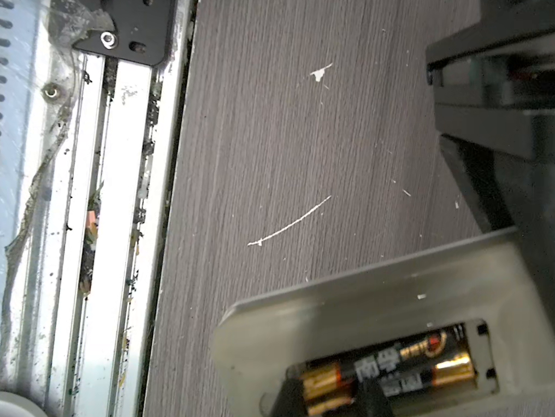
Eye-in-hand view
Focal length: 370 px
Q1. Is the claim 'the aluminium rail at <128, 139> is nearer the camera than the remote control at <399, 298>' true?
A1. no

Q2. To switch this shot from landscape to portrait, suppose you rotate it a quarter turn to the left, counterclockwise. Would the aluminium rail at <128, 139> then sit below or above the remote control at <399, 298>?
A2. below

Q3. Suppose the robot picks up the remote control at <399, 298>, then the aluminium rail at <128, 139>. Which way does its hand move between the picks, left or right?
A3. left

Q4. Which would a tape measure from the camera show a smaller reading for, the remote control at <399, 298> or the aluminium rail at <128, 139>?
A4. the remote control

